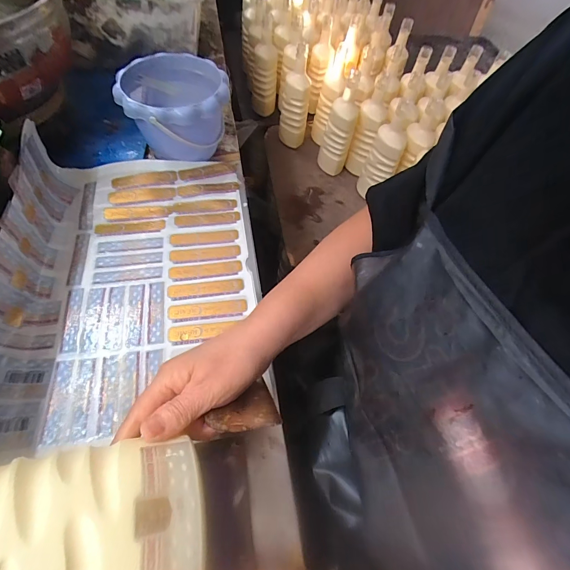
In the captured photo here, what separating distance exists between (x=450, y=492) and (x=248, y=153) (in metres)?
1.138

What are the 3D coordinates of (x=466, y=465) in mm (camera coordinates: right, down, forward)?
(104, 103, 194)

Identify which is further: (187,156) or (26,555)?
(187,156)

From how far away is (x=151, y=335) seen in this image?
39.4 centimetres

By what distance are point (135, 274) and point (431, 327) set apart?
363 mm

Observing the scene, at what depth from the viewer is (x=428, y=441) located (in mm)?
211

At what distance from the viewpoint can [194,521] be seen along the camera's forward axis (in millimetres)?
211

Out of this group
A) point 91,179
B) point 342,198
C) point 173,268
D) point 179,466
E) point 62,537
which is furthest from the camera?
point 342,198

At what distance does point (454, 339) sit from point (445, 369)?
19 mm

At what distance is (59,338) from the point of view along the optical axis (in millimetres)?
385

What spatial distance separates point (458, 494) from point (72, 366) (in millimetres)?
376

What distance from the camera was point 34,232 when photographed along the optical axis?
0.413 meters

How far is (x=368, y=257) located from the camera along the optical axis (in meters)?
0.301

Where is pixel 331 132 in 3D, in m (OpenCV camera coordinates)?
(0.123, -0.399, 0.889)

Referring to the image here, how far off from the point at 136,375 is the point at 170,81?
445mm

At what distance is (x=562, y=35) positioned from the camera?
0.624 ft

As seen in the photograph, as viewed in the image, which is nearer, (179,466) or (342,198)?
(179,466)

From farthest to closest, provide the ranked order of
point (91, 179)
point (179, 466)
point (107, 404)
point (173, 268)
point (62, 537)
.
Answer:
point (91, 179), point (173, 268), point (107, 404), point (179, 466), point (62, 537)

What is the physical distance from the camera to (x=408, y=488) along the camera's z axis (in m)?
0.215

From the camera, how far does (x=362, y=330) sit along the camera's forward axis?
264mm

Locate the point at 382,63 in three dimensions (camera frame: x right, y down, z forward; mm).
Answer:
(303, -692, 1063)

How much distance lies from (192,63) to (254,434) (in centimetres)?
52.8

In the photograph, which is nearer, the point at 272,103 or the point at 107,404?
the point at 107,404
